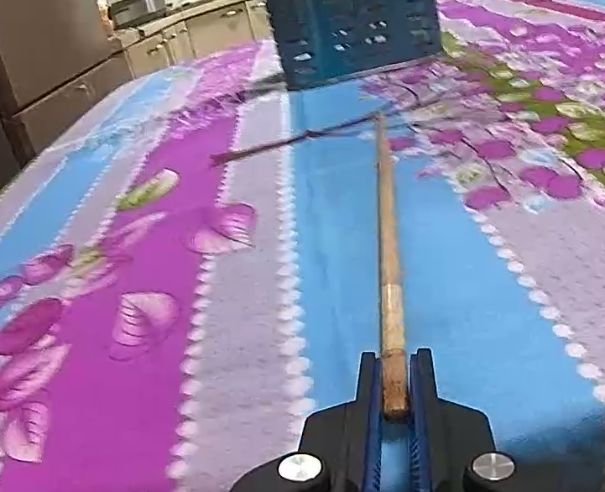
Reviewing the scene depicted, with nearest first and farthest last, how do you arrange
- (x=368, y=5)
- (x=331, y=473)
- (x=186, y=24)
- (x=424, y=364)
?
(x=331, y=473), (x=424, y=364), (x=368, y=5), (x=186, y=24)

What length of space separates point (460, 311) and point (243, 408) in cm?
7.3

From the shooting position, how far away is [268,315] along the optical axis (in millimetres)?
182

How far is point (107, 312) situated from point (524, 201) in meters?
0.183

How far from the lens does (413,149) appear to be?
26.6 centimetres

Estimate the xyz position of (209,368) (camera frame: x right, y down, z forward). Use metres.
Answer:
(-0.031, 0.040, 0.166)

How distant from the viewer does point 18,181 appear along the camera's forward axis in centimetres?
47.1

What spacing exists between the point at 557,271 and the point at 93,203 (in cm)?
29.5

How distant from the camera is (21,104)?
2.800 feet

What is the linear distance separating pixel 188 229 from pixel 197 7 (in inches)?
122.22

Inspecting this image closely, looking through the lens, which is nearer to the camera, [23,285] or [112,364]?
[112,364]

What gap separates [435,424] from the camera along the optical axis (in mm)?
91

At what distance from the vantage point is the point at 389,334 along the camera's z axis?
146mm

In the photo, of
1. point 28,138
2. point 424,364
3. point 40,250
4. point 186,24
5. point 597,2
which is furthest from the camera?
point 186,24

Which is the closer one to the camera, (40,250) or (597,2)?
(40,250)

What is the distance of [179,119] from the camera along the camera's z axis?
18.28 inches

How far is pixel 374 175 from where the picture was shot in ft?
0.834

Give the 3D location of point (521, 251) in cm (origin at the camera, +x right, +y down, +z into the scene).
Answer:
(7.7, 0.2, 17.1)

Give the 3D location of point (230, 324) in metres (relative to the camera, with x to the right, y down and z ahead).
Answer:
(-0.026, 0.028, 0.184)

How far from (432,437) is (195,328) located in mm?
117

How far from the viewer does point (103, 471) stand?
0.454ft

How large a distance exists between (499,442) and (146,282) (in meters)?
0.167

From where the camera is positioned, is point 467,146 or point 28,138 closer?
point 467,146
